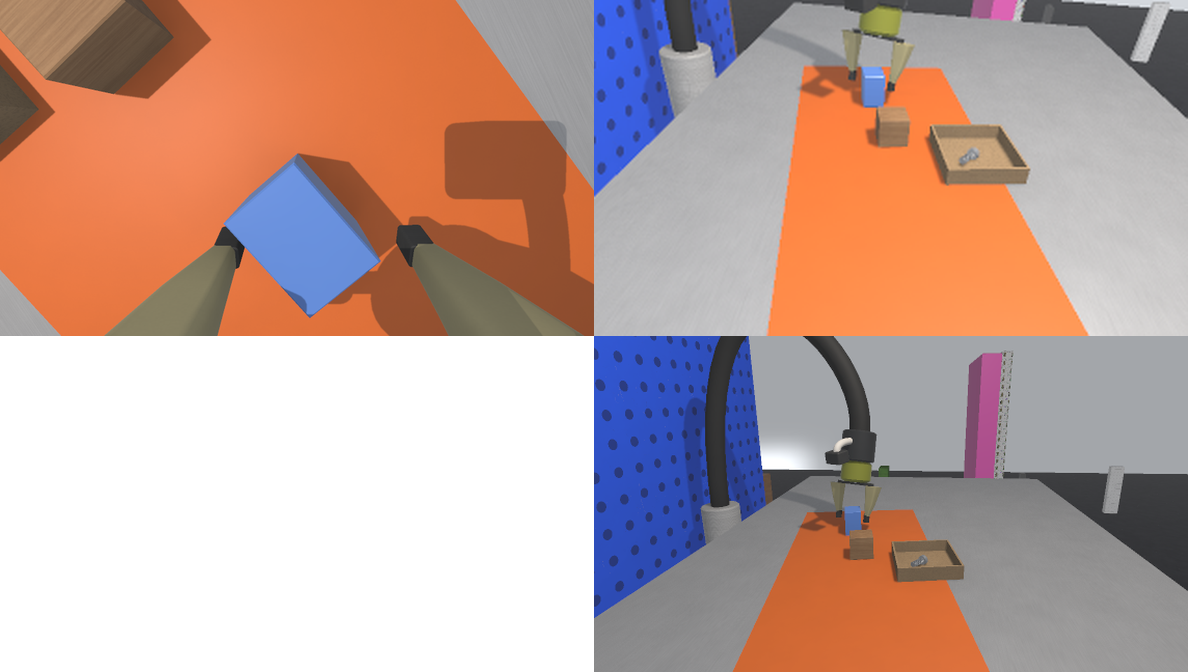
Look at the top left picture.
Which would the camera see as farther away: the point at (104, 196) or the block at (303, 237)? Return JSON. Answer: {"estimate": "point at (104, 196)"}
In the actual world, the point at (481, 153) is how far from the block at (303, 237)? I need it in cm. No need to be exact. Return JSON. Answer: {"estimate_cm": 11}
Tell me how far into the scene the point at (481, 153) sits, measured from the camera. I need it in cm. No need to be exact. Return JSON. Answer: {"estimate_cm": 15}
The point at (421, 332) is how far from the camera? I need it in cm. No need to be exact. Return JSON. Answer: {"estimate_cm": 16}
